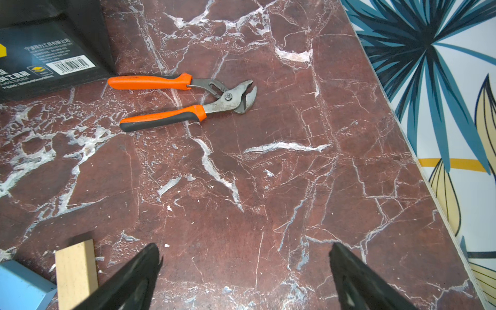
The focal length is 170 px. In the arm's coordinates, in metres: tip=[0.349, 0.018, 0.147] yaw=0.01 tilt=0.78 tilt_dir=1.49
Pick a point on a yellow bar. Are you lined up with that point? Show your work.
Yellow bar: at (75, 258)
Going straight down, the gripper lands at: (235, 229)
Gap right in the picture ~ -0.173 m
Gap up in the picture ~ -0.027 m
Picture right, in the arm's axes = (cos(yaw), sin(yaw)) = (cos(0.01), sin(0.01)) = (1.000, 0.010)
Picture up, in the arm's axes = (-sin(yaw), cos(yaw)) = (-0.010, 1.000)
Move = gap right * picture right + gap up * picture up = -0.173 * (1.000, 0.010) + (-0.027) * (-0.010, 1.000) = (-0.173, -0.029) m
Target = tip + move = (0.349, 0.018) + (-0.173, -0.029) = (0.176, -0.011) m
Distance to move = sqrt((-0.173)**2 + (-0.029)**2) = 0.175 m
Lined up (within 0.02 m)? 0.175 >= 0.02, so no
